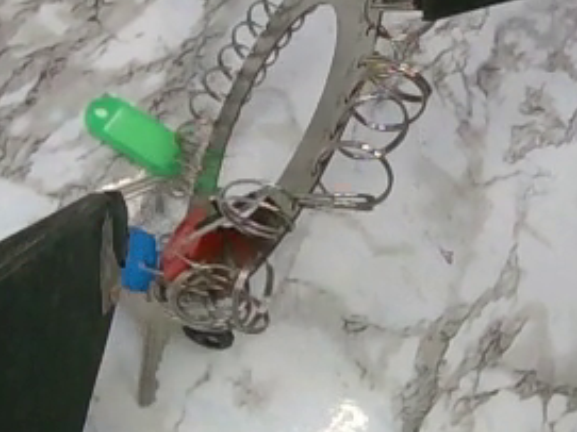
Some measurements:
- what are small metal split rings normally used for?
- They're normally used to hold keys and tags together.
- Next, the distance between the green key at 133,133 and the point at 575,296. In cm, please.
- 25.3 centimeters.
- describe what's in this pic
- A looped strip lined with many metal rings sits on a marbled white and grey surface, with green and blue plastic pieces and a metal key attached, and dark gripper parts at the edges.
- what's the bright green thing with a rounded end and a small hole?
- It looks like a plastic key tag or key cover.
